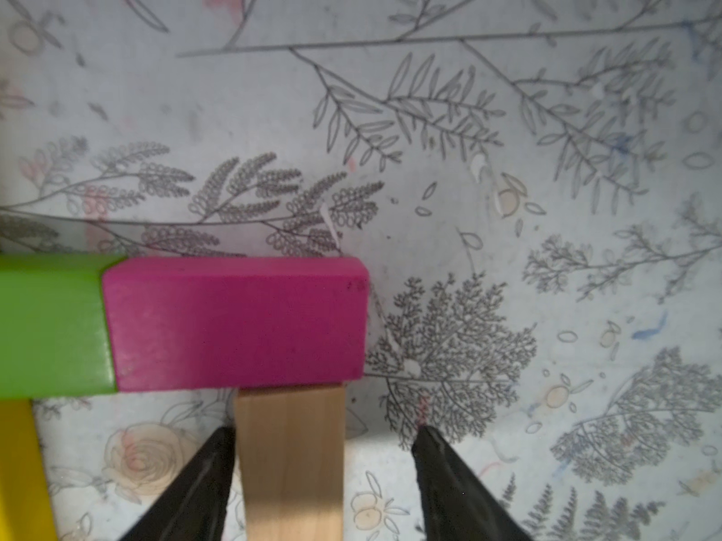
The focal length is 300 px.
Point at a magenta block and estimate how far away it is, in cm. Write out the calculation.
Position in the image: (213, 322)
Edges: (108, 325), (366, 316)
Apparent size = sqrt((366 - 108)**2 + (325 - 316)**2) = 258 px
Physical size ~ 6.0 cm
Depth = focal length * physical size / apparent size = 300 * 6.0 / 258 = 7.0 cm
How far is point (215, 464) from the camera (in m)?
0.08
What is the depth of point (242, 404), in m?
0.08
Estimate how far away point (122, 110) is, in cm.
7.1
